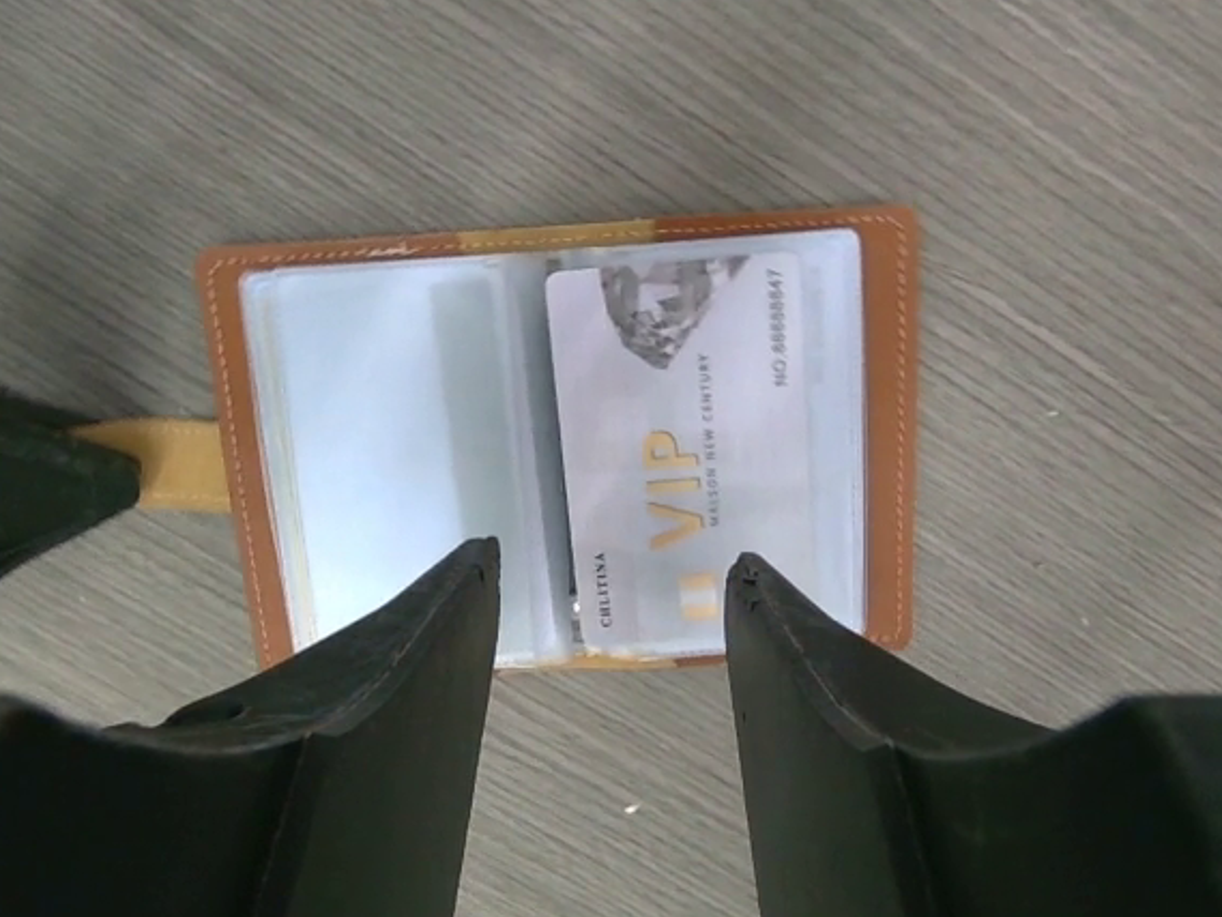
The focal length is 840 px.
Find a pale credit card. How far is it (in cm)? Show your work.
Position in the image: (679, 364)
Opposite edges: (671, 263), (708, 652)
Size in pixels = sqrt((708 - 671)^2 + (652 - 263)^2) = 391 px
Real size ≈ 8.8 cm
Depth = focal length * real size / size in pixels = 840 * 8.8 / 391 = 18.9 cm
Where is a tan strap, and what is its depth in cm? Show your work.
Position in the image: (179, 456)
Opposite edges: (151, 417), (151, 507)
Size in pixels = 507 - 417 = 90 px
Real size ≈ 2.2 cm
Depth = focal length * real size / size in pixels = 840 * 2.2 / 90 = 20.5 cm
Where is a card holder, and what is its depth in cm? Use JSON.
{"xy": [385, 379], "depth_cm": 18.5}
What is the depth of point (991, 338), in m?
0.191
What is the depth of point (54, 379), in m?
0.195
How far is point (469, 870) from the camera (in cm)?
22.0
